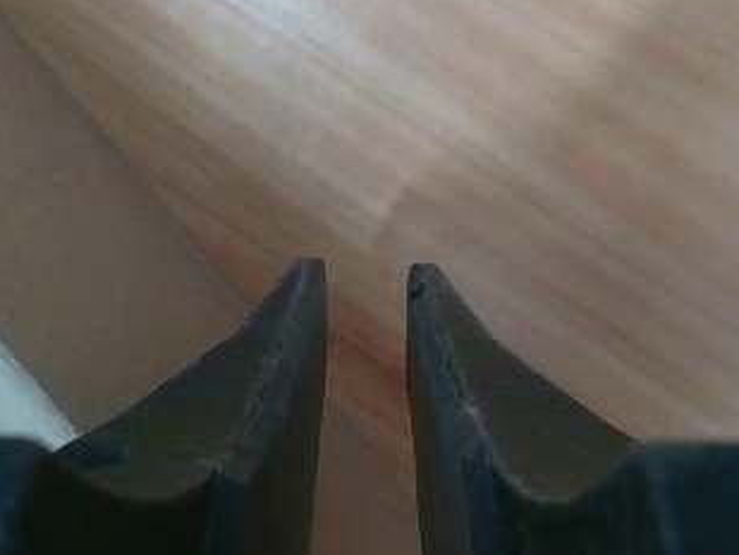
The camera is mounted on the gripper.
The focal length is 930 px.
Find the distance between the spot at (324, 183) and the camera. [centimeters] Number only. 16.8
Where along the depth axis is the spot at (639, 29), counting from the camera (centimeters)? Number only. 14.5
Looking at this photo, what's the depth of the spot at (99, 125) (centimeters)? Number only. 17.3
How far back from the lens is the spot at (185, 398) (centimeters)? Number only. 9.2
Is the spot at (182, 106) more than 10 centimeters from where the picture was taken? Yep.
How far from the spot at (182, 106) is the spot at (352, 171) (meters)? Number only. 0.034
